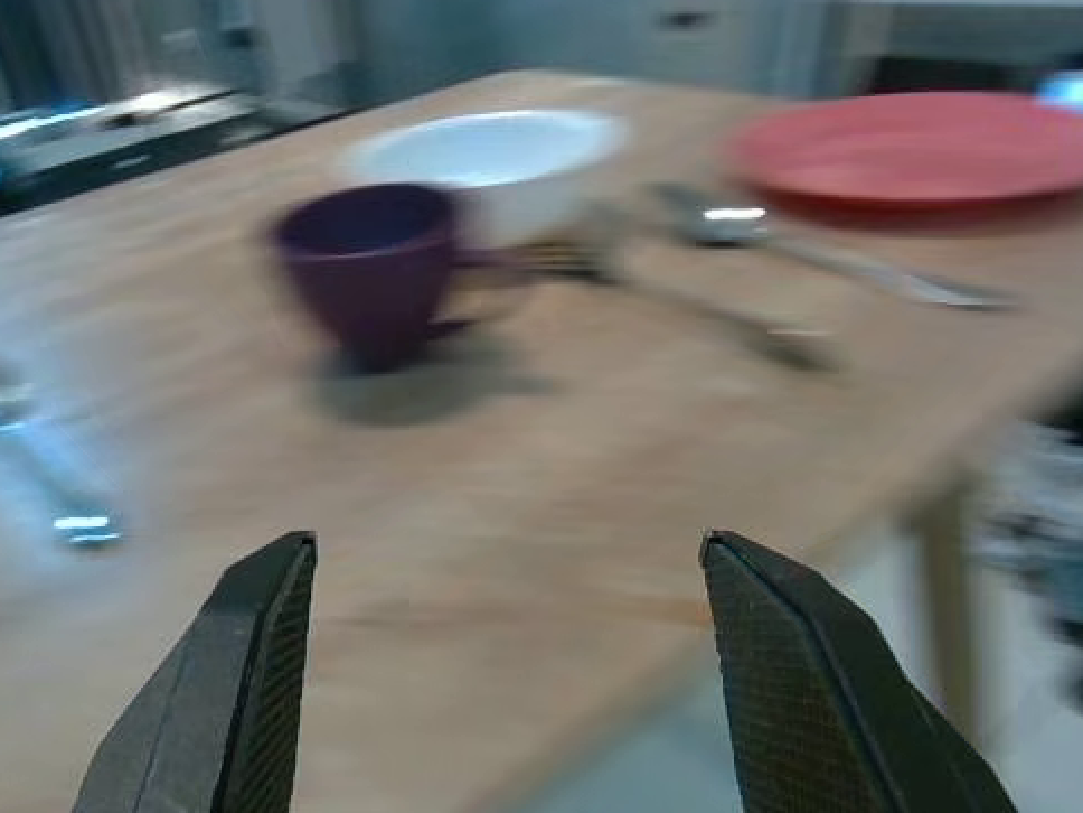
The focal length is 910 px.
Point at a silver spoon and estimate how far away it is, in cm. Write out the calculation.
Pixel: (705, 220)
Endpoints: (667, 208), (1012, 304)
Apparent span = sqrt((1012 - 667)^2 + (304 - 208)^2) = 358 px
Actual span: about 17.9 cm
Depth = focal length * actual span / apparent span = 910 * 17.9 / 358 = 45.5 cm
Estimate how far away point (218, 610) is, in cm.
8.5
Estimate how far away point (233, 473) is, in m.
0.328
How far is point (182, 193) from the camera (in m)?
0.723
